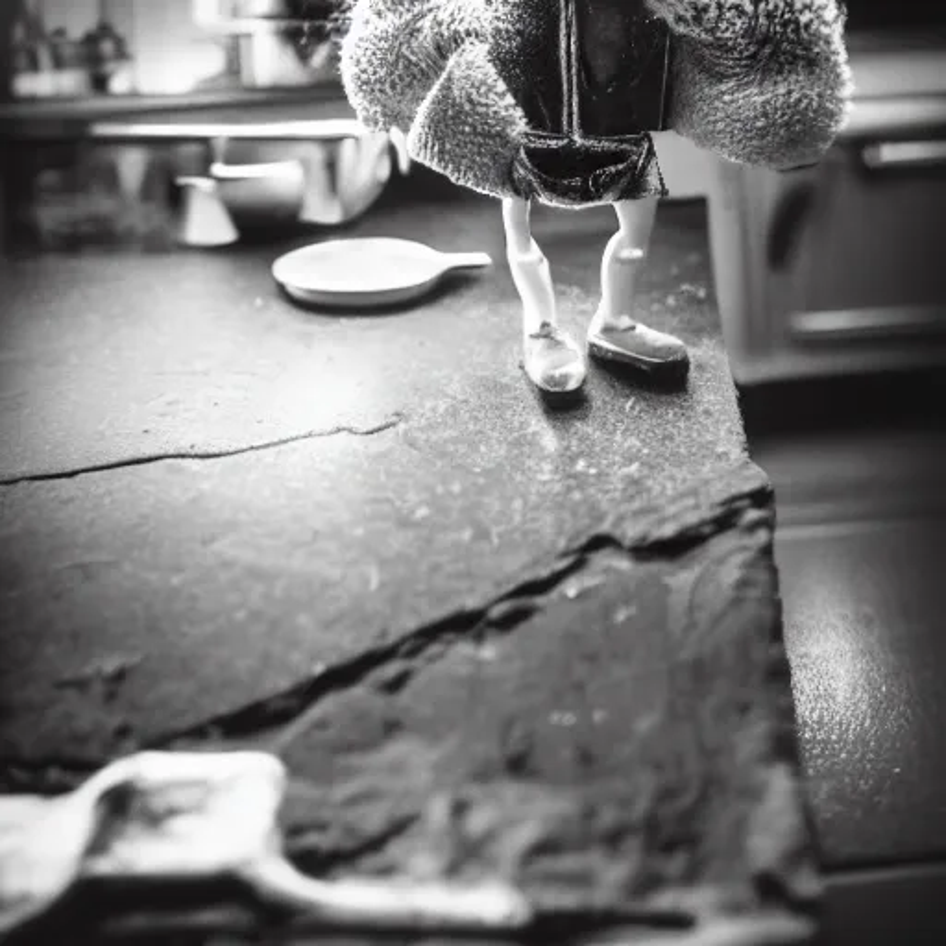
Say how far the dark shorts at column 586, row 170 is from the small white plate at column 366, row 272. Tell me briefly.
12.3 centimetres
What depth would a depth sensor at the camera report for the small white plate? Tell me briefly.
59.1 centimetres.
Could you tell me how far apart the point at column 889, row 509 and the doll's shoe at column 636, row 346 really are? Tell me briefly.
I get 13.9 centimetres.
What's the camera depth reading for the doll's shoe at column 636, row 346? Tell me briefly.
Roughly 52.6 centimetres from the viewpoint.
